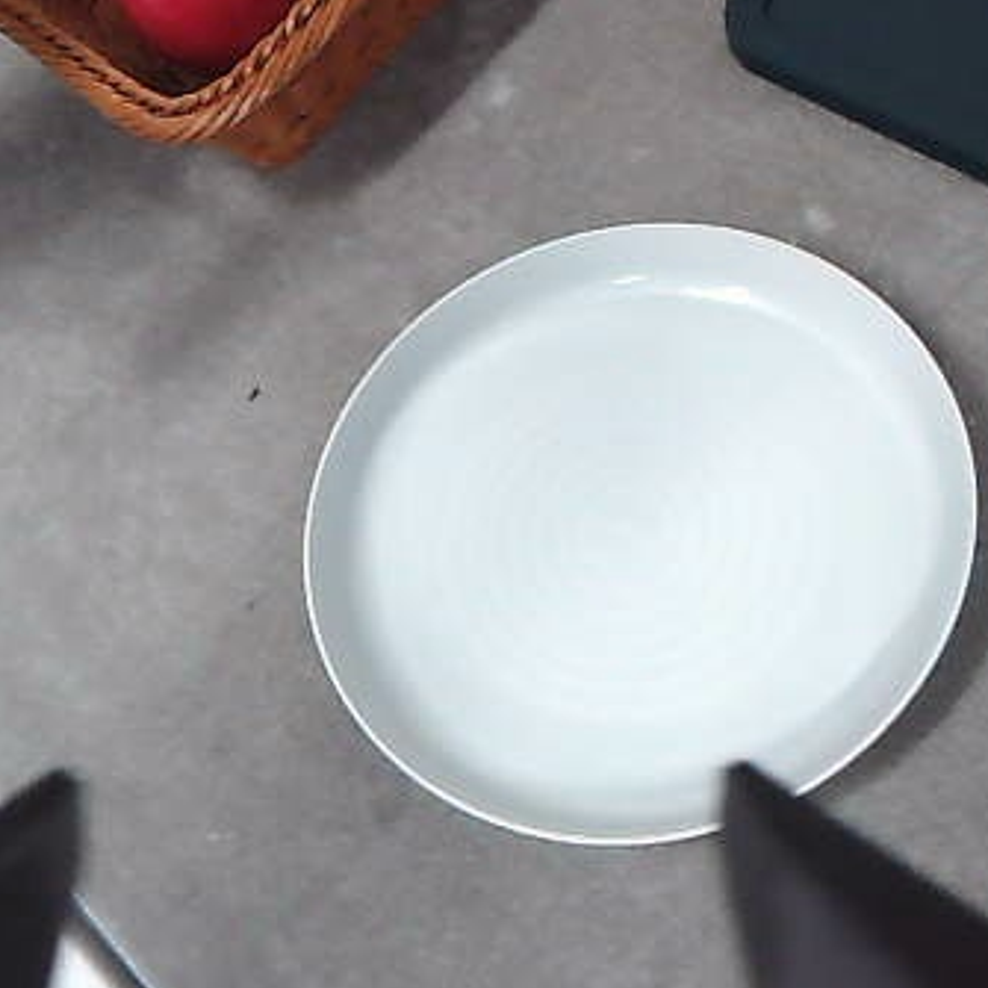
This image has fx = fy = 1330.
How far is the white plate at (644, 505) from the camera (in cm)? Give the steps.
Physical size ≈ 18.4 cm
Opposite edges: (325, 662), (954, 400)
Apparent size = √((954 - 325)² + (662 - 400)²) = 681 px
Depth = focal length · physical size / apparent size = 1330 · 18.4 / 681 = 35.9 cm
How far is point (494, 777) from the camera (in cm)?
36.2
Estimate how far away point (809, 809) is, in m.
0.11
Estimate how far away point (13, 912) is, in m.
0.10
